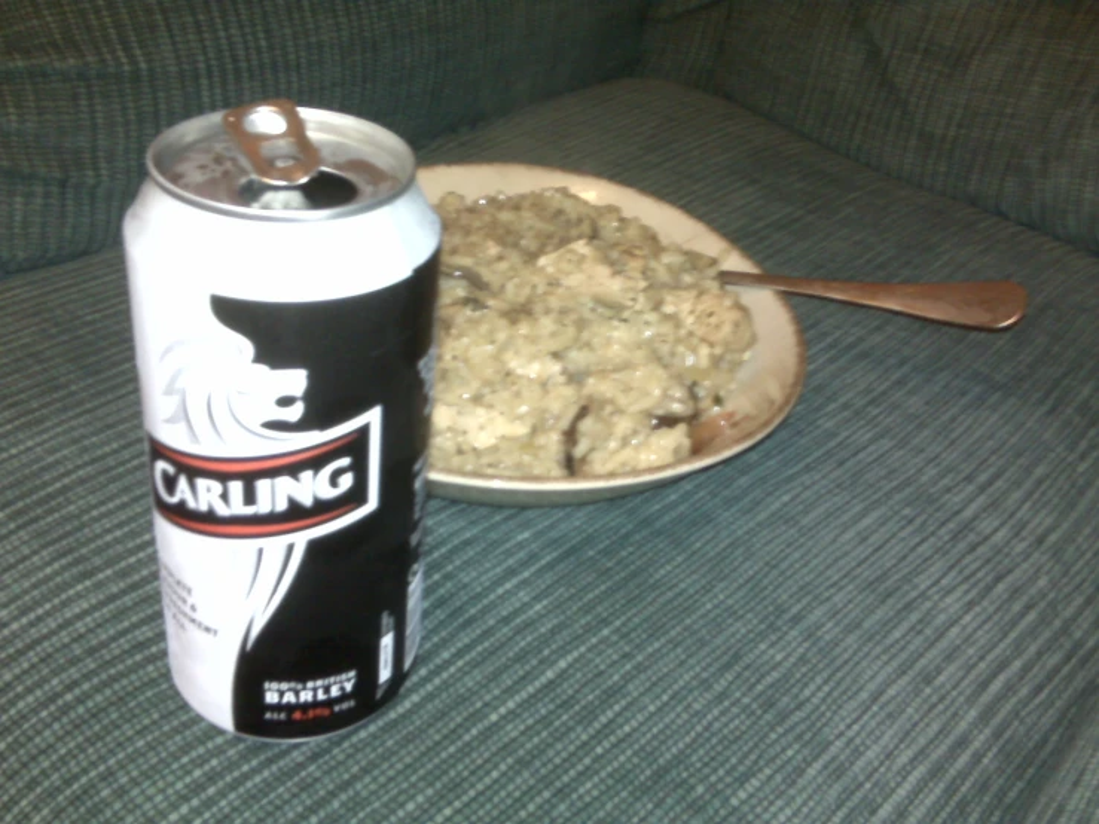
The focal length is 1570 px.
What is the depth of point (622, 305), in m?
0.483
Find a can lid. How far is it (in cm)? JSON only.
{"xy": [280, 162], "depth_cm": 33.4}
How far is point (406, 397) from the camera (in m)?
0.350
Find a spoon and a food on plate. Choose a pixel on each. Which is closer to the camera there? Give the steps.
Spoon: at (910, 298), depth ≈ 52.7 cm
Food on plate: at (574, 339), depth ≈ 47.2 cm
Depths: 47.2 < 52.7
Answer: food on plate
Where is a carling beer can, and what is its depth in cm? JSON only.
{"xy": [284, 408], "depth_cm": 33.4}
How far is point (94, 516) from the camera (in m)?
0.438
